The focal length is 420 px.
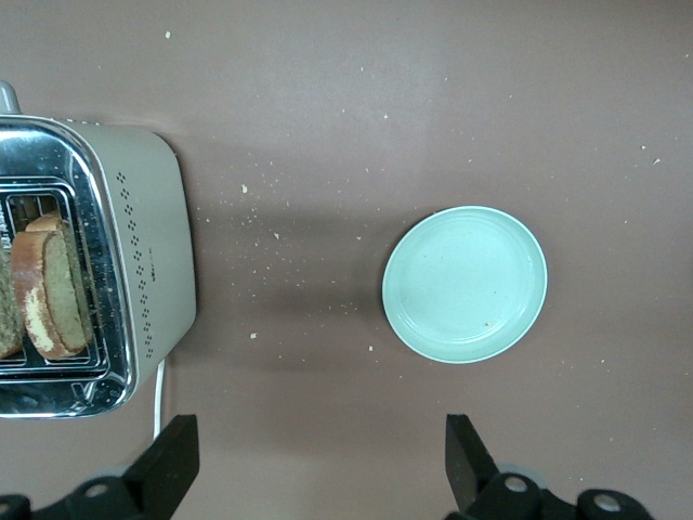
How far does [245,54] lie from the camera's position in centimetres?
44.9

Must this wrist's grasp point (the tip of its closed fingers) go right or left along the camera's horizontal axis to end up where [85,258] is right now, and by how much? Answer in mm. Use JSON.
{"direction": "left", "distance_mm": 194}

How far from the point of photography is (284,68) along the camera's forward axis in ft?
1.49

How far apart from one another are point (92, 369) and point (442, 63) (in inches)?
17.90

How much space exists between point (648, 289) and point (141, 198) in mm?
596

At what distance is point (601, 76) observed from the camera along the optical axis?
46.3 centimetres

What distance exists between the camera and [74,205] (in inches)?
12.20

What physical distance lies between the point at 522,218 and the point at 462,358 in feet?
0.62

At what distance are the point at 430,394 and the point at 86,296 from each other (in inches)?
16.69

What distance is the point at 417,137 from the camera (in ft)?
1.56

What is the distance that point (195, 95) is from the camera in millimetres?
459

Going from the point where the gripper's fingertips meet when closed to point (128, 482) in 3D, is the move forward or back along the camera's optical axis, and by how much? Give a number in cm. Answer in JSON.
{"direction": "back", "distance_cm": 5.2}

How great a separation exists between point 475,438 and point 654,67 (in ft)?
1.72

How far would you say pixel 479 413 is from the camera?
57.6cm

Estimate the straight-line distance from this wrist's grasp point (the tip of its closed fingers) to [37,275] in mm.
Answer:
237

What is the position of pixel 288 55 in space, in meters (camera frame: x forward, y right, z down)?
(0.451, -0.066, -0.225)

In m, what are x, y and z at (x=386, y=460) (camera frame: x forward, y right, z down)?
(0.594, 0.051, 0.279)

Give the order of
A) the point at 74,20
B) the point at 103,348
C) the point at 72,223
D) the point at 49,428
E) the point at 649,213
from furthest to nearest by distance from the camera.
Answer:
1. the point at 49,428
2. the point at 649,213
3. the point at 74,20
4. the point at 103,348
5. the point at 72,223

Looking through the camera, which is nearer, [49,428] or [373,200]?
[373,200]

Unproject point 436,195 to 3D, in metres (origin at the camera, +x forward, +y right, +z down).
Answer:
(0.494, 0.102, -0.081)

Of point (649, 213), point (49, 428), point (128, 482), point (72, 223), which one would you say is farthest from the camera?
point (49, 428)

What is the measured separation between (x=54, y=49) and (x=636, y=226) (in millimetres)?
693

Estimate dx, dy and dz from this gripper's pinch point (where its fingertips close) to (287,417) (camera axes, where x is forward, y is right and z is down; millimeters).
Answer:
(407, -75, 146)

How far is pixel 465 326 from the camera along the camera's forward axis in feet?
1.75

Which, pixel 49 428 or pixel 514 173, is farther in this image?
pixel 49 428

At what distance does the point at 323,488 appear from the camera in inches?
23.82
